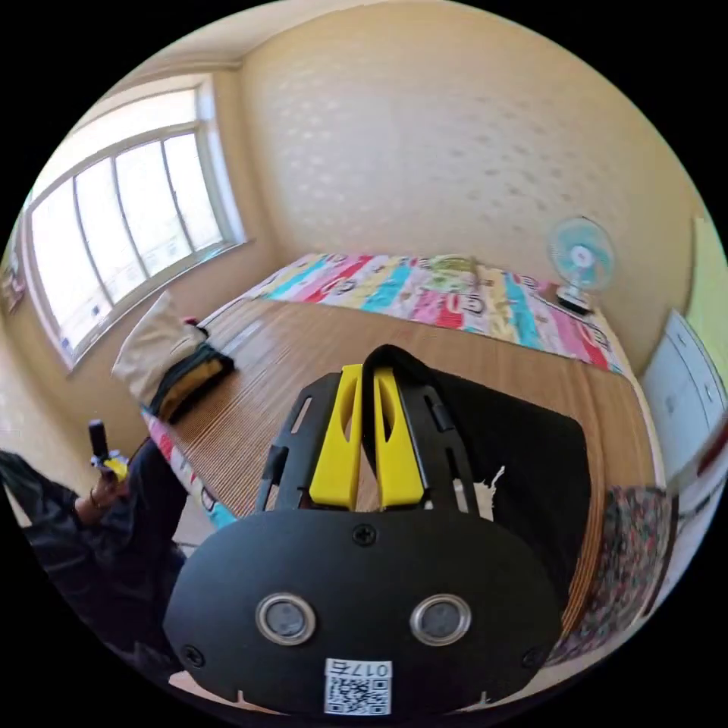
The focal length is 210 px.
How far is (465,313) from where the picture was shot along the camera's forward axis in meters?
0.75

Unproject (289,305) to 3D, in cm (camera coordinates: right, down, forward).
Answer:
(-35.5, -30.4, 93.5)

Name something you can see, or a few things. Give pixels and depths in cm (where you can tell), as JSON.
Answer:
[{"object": "floral cloth", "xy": [629, 546]}, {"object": "black long pants", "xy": [522, 455]}, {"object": "fan", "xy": [580, 258]}, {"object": "white cabinet", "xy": [682, 394]}, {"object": "striped brown mat", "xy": [303, 365], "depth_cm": 63.4}, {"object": "window", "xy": [129, 212]}]

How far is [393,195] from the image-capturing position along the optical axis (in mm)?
1015

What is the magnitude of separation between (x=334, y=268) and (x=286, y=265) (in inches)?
30.32

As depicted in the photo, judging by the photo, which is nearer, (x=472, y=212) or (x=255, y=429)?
(x=255, y=429)

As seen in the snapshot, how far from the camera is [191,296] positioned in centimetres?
115.2

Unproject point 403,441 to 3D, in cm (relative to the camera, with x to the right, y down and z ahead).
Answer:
(1.4, 2.6, 7.5)

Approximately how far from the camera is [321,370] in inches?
23.99

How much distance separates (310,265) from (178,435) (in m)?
1.29

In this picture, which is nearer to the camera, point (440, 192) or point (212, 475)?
point (212, 475)

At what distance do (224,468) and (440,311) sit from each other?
862 mm

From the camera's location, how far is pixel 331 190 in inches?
44.20

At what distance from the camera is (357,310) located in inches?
32.82

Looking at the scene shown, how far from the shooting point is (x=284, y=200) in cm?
128.2

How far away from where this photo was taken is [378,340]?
68.6 cm

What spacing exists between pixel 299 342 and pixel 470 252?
1.10 meters
